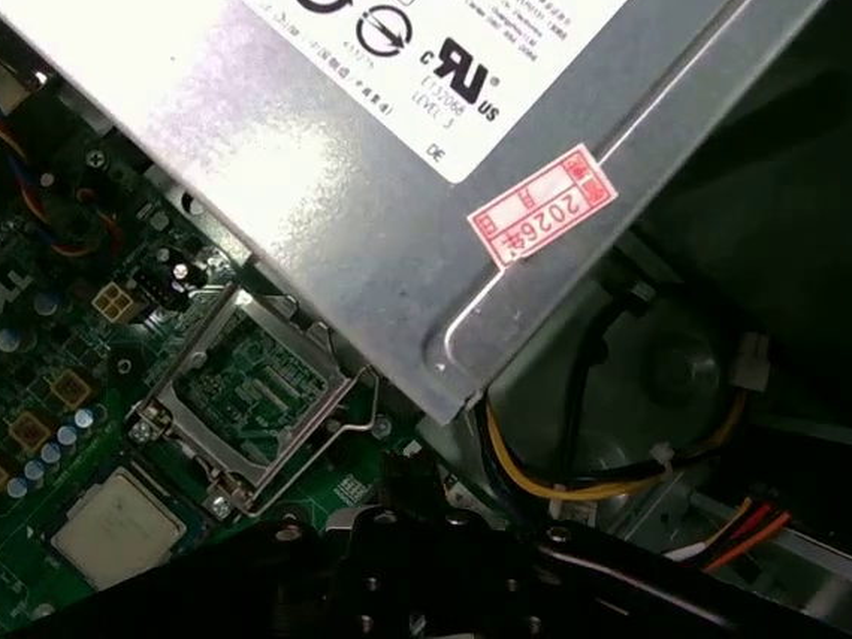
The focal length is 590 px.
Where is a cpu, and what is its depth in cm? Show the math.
Location: (118, 527)
Edges: (81, 571), (156, 496)
Size in pixels = sqrt((156 - 81)^2 + (571 - 496)^2) = 106 px
Physical size ≈ 3.3 cm
Distance from the camera = focal length * physical size / size in pixels = 590 * 3.3 / 106 = 18.4 cm
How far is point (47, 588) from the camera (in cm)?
18.9
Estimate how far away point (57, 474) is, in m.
0.192
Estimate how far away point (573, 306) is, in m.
0.215
